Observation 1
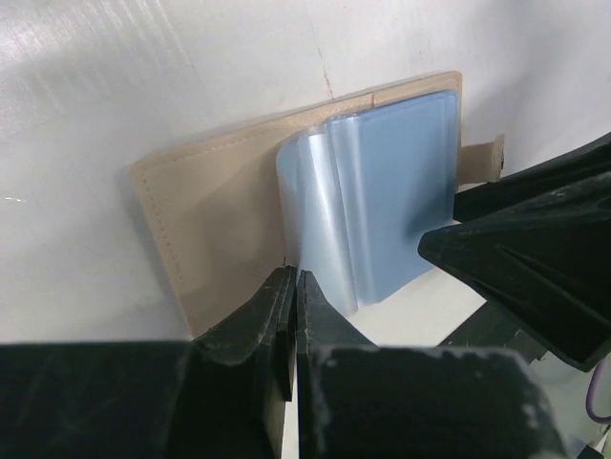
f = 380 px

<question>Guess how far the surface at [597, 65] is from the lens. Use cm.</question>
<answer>25.1</answer>
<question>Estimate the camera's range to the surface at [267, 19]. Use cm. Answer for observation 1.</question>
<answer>12.8</answer>
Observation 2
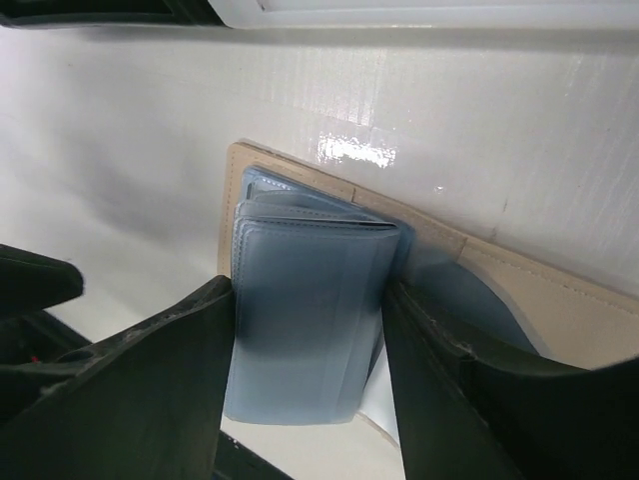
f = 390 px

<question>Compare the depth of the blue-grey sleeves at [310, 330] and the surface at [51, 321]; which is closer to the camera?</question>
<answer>blue-grey sleeves at [310, 330]</answer>
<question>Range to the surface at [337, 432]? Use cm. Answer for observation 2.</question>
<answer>20.2</answer>
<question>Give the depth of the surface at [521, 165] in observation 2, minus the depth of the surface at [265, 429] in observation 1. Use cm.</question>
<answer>4.9</answer>
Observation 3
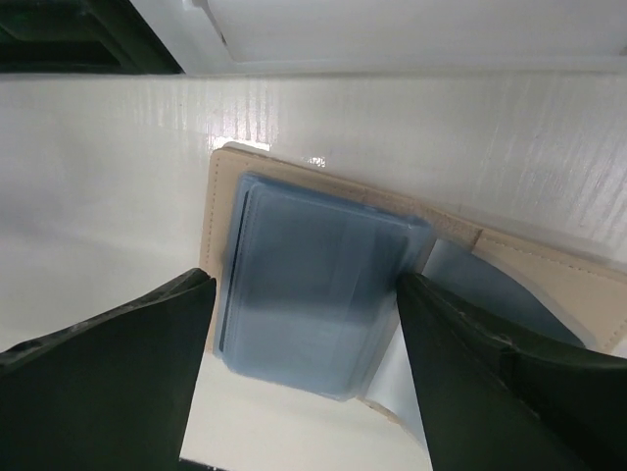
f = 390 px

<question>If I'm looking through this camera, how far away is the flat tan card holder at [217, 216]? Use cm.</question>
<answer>15.8</answer>
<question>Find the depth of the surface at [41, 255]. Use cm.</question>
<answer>18.8</answer>
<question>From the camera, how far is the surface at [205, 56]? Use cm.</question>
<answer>9.5</answer>
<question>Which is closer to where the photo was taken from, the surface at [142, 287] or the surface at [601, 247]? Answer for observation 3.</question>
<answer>surface at [601, 247]</answer>
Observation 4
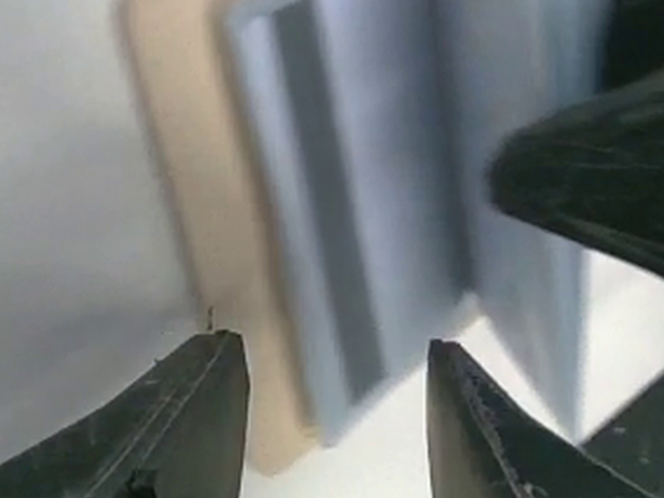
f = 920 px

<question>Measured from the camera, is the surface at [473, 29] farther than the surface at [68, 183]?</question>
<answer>Yes.</answer>
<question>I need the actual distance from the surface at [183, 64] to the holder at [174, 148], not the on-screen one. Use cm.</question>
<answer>1.4</answer>
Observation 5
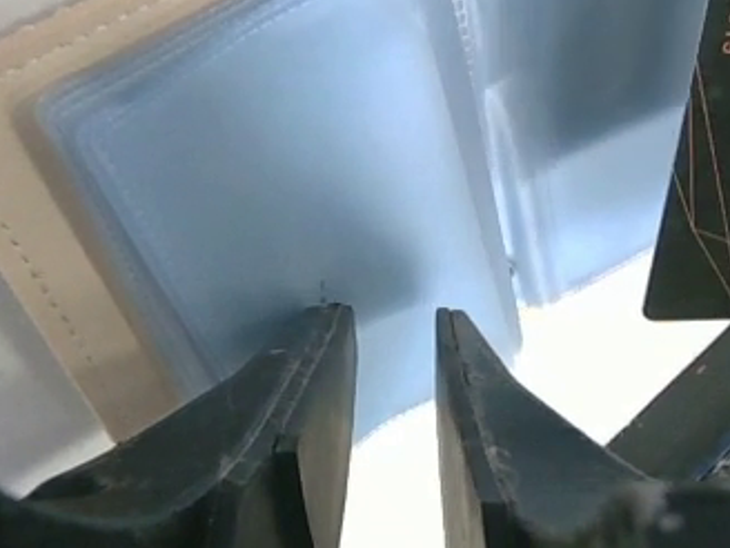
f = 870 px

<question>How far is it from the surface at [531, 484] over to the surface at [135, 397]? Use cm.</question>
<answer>8.4</answer>
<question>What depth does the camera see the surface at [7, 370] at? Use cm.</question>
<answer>13.0</answer>
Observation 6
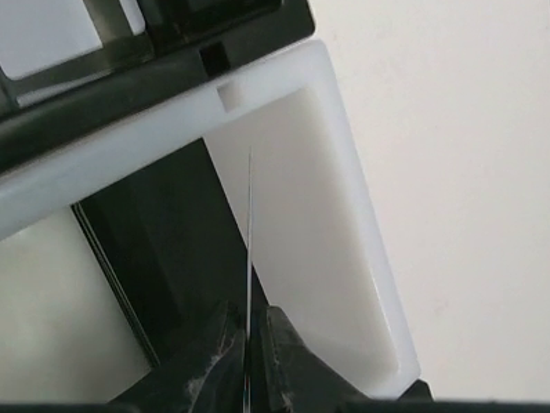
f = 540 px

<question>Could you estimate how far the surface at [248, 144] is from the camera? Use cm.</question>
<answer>17.8</answer>
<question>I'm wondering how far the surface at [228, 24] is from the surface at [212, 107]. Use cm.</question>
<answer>2.6</answer>
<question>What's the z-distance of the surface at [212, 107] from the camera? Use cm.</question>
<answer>13.0</answer>
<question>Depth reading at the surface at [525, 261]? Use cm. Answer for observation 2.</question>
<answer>12.5</answer>
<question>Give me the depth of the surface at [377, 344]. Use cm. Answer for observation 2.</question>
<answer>15.4</answer>
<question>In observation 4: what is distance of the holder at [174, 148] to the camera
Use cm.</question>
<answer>15.8</answer>
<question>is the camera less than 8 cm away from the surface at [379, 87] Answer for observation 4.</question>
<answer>No.</answer>
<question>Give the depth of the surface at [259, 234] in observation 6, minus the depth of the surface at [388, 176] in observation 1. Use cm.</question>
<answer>3.3</answer>
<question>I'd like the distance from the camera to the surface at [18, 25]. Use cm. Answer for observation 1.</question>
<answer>9.5</answer>
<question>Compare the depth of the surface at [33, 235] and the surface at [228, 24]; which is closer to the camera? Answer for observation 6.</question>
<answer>surface at [228, 24]</answer>
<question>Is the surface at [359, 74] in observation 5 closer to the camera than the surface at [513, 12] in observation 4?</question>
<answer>Yes.</answer>
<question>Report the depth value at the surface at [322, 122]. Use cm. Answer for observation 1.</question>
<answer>15.0</answer>
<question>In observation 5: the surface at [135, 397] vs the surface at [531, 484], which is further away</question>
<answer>surface at [135, 397]</answer>
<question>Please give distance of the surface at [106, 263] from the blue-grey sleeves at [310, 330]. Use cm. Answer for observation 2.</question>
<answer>17.8</answer>
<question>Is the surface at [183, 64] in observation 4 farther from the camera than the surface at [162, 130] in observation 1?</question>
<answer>Yes.</answer>
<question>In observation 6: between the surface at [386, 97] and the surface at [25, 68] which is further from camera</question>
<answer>surface at [386, 97]</answer>
